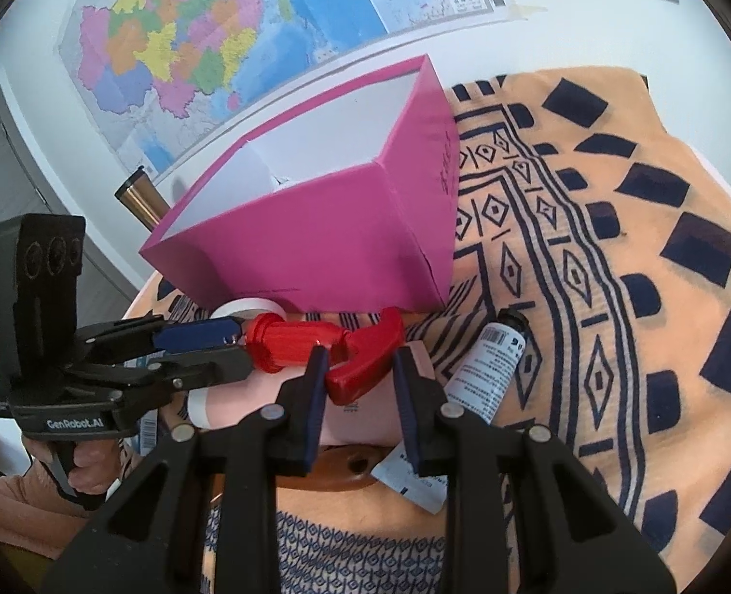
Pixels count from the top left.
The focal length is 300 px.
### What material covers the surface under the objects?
Cloth

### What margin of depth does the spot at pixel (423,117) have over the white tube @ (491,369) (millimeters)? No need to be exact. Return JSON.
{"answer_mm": 38}

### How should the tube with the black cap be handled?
Grip gently, without squeezing it.

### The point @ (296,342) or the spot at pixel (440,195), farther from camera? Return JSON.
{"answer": "spot at pixel (440,195)"}

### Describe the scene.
A gripper is reaching toward a cluster of items, including a red object, on a patterned cloth. A pink open box sits behind them, with a colorful map on the wall in the background. A hand is visible at the left, holding a second gripper.

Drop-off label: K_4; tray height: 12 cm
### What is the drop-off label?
K_4

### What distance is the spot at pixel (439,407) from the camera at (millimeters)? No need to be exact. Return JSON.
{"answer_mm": 85}

